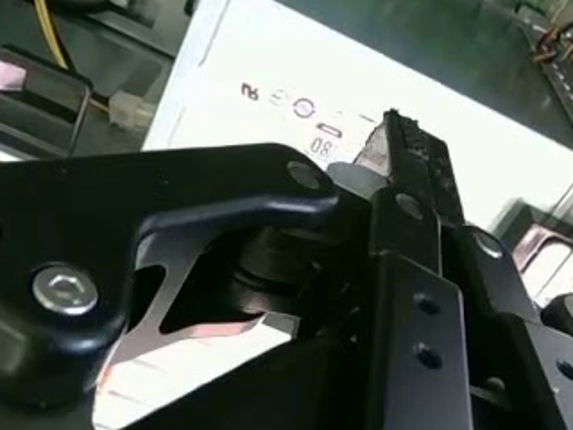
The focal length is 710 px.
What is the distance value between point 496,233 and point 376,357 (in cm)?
16.6

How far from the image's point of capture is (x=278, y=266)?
4.42 inches

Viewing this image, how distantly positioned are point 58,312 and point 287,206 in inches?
1.63

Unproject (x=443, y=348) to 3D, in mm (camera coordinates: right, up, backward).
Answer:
(19, -16, -84)

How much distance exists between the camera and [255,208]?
102mm

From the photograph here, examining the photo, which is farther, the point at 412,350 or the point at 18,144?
the point at 18,144

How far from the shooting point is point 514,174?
22.2cm

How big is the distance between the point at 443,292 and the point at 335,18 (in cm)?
13.8

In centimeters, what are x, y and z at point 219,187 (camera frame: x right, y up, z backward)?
(-0.9, 0.4, -10.2)

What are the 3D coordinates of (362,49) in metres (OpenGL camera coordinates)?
(0.022, 0.049, -0.207)

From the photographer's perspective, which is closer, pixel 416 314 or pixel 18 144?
pixel 416 314

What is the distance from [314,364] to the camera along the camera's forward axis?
0.281 ft

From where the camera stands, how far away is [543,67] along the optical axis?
277mm

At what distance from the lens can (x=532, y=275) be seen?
0.746 feet

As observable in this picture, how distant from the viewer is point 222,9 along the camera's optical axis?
205 millimetres

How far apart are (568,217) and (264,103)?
10.6 centimetres

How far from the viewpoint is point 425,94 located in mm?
211

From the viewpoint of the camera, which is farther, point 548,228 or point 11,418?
point 548,228

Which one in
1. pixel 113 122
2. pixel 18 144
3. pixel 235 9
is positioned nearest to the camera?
pixel 235 9

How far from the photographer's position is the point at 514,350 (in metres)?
0.092

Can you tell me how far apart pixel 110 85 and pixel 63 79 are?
0.319 ft

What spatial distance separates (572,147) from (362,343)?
0.520 feet

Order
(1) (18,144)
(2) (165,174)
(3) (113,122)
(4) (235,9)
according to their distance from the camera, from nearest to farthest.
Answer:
(2) (165,174) < (4) (235,9) < (1) (18,144) < (3) (113,122)
